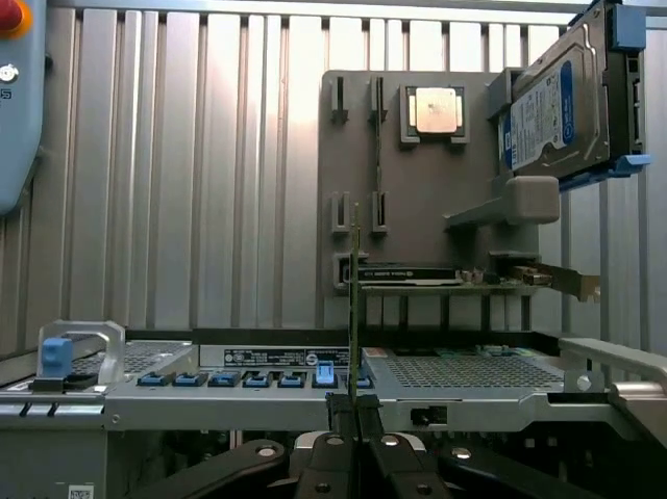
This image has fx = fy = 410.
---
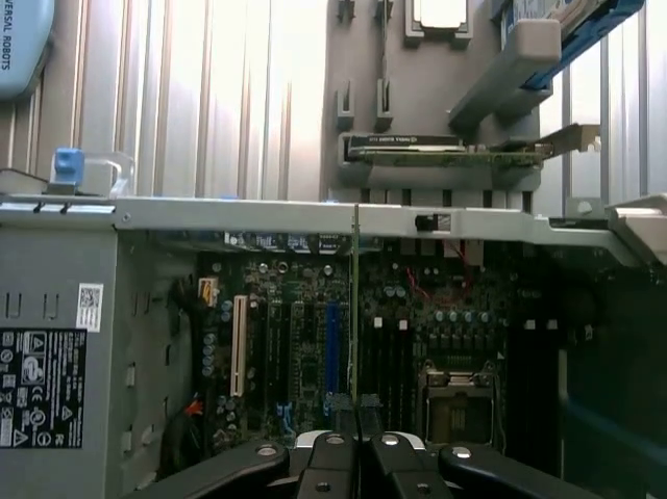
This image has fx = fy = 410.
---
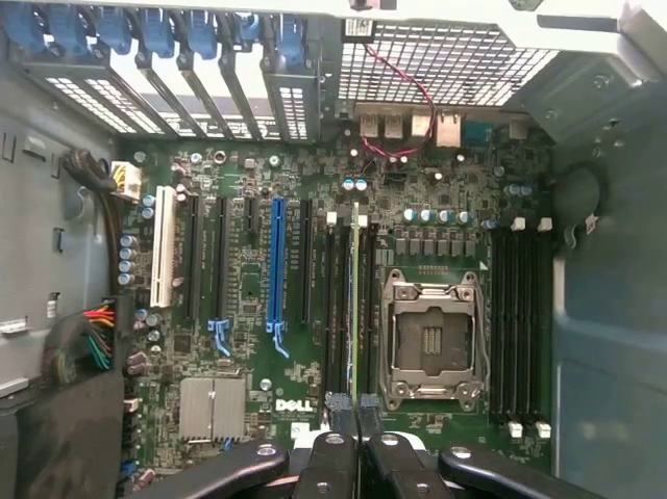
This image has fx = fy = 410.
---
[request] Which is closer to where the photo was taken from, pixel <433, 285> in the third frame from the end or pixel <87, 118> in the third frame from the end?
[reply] pixel <433, 285> in the third frame from the end
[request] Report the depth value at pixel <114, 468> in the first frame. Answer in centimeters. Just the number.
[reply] 22.6
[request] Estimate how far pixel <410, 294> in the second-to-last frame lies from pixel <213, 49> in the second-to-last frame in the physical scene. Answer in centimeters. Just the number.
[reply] 30.3
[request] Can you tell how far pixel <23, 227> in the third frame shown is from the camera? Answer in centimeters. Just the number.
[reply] 21.3
